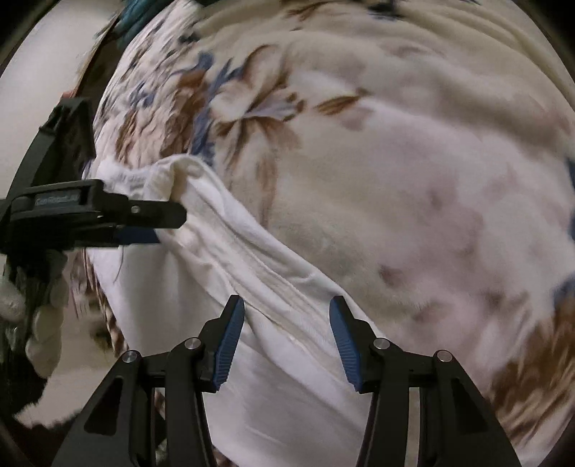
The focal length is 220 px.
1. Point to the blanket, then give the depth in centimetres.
(395, 143), 9 cm
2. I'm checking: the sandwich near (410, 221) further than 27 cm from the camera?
I'd need a view that shows the sandwich, and this one doesn't.
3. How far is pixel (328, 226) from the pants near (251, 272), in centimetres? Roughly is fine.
5 cm
